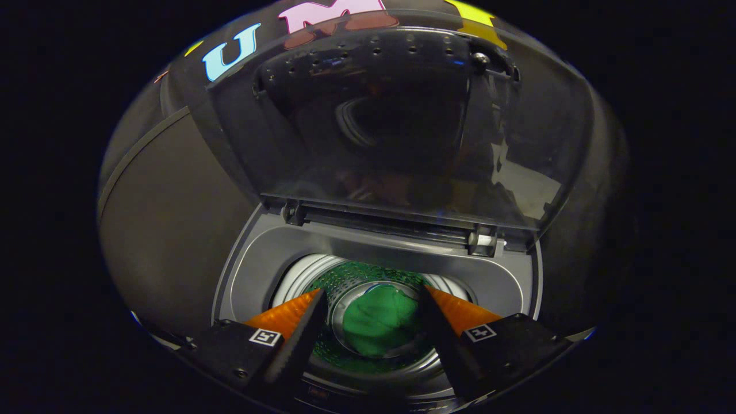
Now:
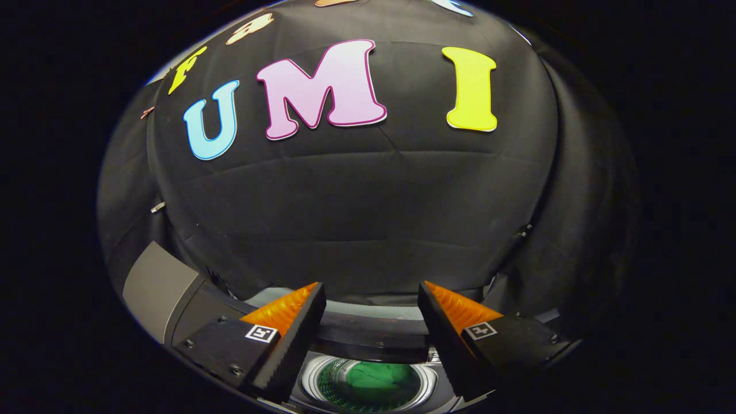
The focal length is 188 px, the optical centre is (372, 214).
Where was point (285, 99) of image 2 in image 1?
[305, 22]
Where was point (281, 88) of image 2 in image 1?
[301, 17]
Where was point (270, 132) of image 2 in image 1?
[288, 44]
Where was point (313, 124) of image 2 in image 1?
[329, 32]
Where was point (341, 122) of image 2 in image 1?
[356, 29]
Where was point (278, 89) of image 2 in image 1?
[298, 18]
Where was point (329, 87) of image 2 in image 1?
[345, 10]
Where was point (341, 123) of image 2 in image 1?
[356, 29]
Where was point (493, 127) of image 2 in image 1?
[499, 45]
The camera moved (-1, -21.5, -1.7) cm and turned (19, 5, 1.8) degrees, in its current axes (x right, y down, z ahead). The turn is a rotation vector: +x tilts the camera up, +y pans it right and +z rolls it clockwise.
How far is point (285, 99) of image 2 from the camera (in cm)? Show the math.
In image 1: (305, 22)
Lens distortion: too large to triangulate
Estimated depth ≈ 40.0 cm
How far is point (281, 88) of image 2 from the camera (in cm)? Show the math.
In image 1: (301, 17)
Lens distortion: too large to triangulate
Estimated depth ≈ 37.6 cm
